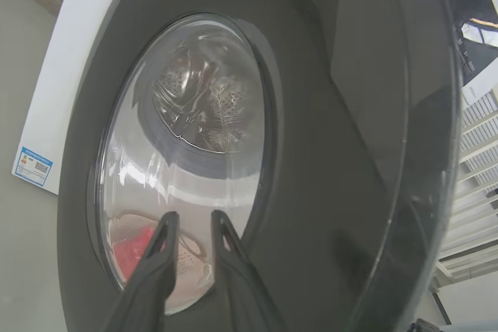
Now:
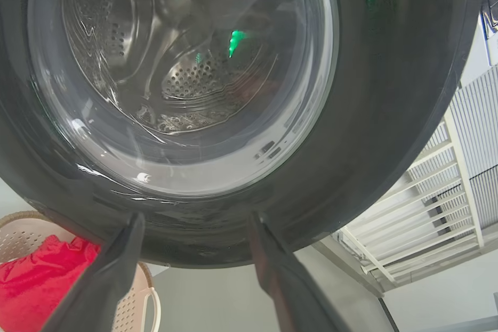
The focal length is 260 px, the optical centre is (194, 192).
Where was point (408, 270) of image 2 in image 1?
[467, 265]
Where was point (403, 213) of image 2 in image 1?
[462, 205]
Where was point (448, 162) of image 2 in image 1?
out of view
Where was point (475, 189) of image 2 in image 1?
out of view
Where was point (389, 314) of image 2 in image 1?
[444, 309]
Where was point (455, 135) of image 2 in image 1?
out of view
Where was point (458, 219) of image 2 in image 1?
out of view
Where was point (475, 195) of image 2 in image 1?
out of view
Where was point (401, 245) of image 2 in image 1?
[460, 239]
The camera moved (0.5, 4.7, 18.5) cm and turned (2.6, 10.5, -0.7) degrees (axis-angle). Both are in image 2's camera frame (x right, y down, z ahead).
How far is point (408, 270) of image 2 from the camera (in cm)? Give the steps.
Same point in image 1: (467, 265)
Lens distortion: too large to triangulate
Depth by eye ≈ 200.3 cm
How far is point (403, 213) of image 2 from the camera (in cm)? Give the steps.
Same point in image 1: (462, 205)
Lens distortion: too large to triangulate
Depth by eye ≈ 179.5 cm
